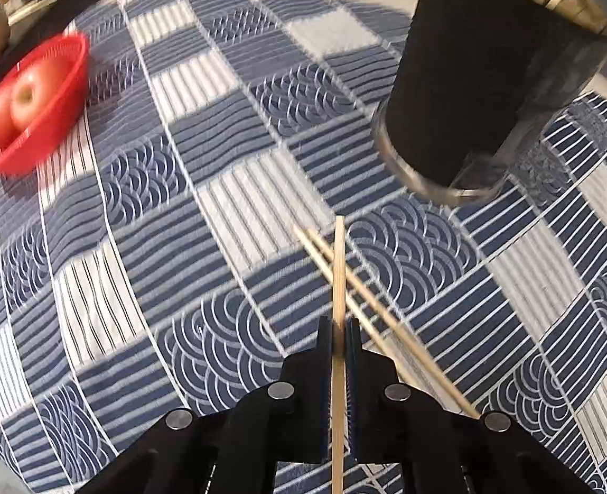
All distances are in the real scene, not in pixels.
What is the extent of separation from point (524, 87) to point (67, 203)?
0.327 metres

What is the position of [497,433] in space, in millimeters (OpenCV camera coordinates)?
(43, 43, 55)

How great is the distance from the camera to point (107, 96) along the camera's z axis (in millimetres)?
263

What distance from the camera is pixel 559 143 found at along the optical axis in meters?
0.236

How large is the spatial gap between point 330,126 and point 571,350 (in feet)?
0.854

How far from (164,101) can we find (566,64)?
0.968 ft

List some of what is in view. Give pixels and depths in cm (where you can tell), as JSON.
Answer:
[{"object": "black utensil cup", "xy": [490, 62], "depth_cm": 10.9}, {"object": "red basket", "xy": [30, 104]}, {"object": "wooden chopstick", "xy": [338, 274]}]

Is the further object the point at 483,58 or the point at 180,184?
the point at 180,184

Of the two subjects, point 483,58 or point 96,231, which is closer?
point 483,58

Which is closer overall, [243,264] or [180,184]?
[243,264]

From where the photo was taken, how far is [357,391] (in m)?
0.079

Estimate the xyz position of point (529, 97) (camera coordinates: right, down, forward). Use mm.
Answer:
(103, -71, 113)

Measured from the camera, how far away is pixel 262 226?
0.703ft

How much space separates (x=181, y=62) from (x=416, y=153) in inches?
9.59

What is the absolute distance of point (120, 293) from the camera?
202 millimetres

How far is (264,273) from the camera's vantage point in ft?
0.672

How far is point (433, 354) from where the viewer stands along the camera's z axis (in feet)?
0.608

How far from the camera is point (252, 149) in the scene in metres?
0.234
